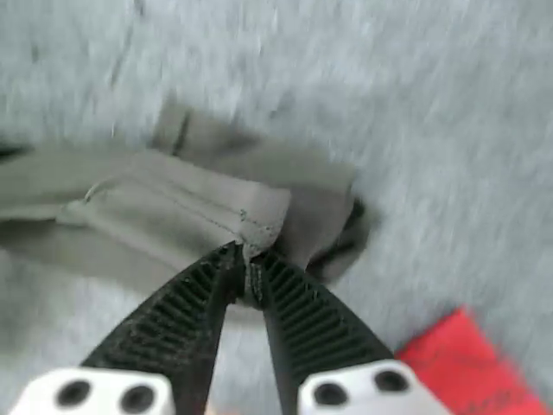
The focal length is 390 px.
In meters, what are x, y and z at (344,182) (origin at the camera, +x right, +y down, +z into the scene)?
(0.045, -0.012, 0.243)

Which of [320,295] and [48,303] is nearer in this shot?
[320,295]

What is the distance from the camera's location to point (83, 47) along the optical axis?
24.5cm

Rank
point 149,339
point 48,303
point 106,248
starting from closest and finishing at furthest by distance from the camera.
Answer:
point 149,339
point 106,248
point 48,303

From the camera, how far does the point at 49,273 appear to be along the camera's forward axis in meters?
0.274

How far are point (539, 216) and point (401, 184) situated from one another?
9.3 centimetres

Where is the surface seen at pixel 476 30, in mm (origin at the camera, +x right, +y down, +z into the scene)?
(122, -102, 235)

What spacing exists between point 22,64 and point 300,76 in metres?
0.175

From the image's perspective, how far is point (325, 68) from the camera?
0.794 ft

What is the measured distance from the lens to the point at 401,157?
0.825ft

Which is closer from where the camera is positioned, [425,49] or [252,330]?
[425,49]

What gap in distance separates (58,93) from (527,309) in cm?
34.3

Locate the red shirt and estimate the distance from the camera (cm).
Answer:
[467, 364], 27.3 cm

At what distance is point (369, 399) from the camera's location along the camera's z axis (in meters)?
0.073

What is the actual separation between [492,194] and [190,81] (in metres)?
0.206

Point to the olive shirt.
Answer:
(174,208)

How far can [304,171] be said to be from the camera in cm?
23.9

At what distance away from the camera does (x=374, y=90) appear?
0.243 meters

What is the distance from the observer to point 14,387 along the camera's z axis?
0.291m
